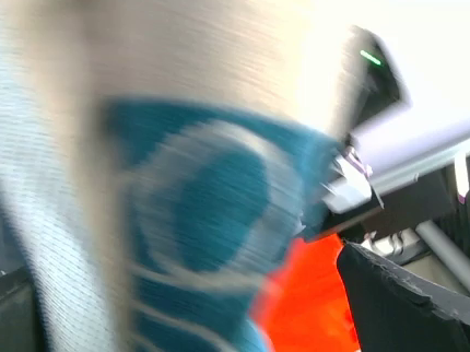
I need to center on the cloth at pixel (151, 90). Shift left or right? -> left
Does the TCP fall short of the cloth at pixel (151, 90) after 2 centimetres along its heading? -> No
